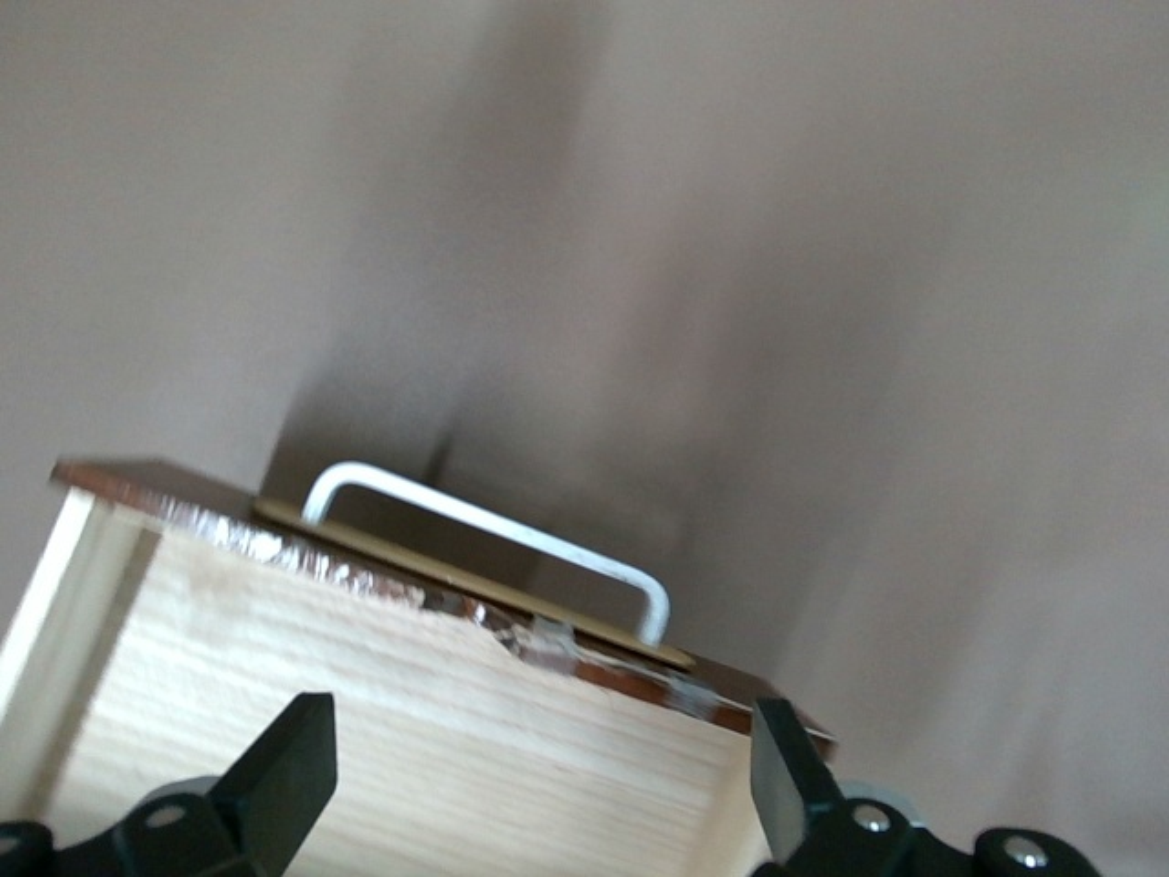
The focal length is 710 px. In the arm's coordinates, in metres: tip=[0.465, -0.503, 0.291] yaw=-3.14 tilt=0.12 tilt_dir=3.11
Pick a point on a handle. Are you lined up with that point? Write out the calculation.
Handle: at (492, 527)
Going straight down, the gripper lands at: (521, 501)
Error right in the picture ≈ -0.016 m
Error up in the picture ≈ 0.013 m, after correcting for the viewing angle (in raw pixels, the point is below the landing spot)
Picture right, in the arm's axes = (cos(yaw), sin(yaw)) = (cos(-3.14), sin(-3.14)) = (-1.000, -0.002)
Picture up, in the arm's axes = (-sin(yaw), cos(yaw)) = (0.002, -1.000)
Move = error right × picture right + error up × picture up = -0.016 × (-1.000, -0.002) + 0.013 × (0.002, -1.000) = (0.016, -0.013) m
New position = tip + move = (0.465, -0.503) + (0.016, -0.013) = (0.481, -0.516) m
Length of the move = √(0.016² + (-0.013)²) = 0.021 m
Lined up (within 0.02 m)? 0.021 ≥ 0.02, so no
